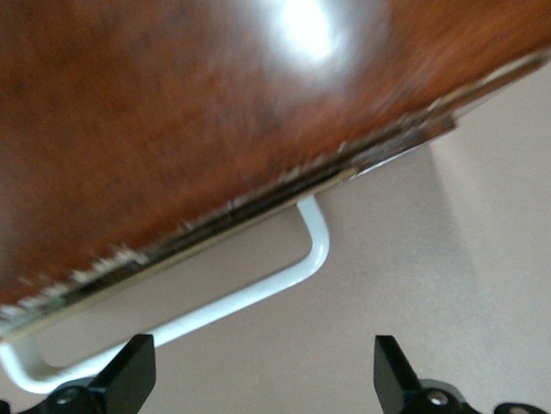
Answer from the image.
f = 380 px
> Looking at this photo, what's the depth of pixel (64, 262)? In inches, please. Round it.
Around 4 inches.
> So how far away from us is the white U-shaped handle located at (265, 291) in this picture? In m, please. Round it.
Around 0.31 metres.
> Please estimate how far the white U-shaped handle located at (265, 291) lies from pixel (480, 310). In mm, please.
Around 172 millimetres.
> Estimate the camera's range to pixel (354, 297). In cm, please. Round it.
Around 30 centimetres.
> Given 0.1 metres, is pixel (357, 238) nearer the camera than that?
No.
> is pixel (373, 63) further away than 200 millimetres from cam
No.
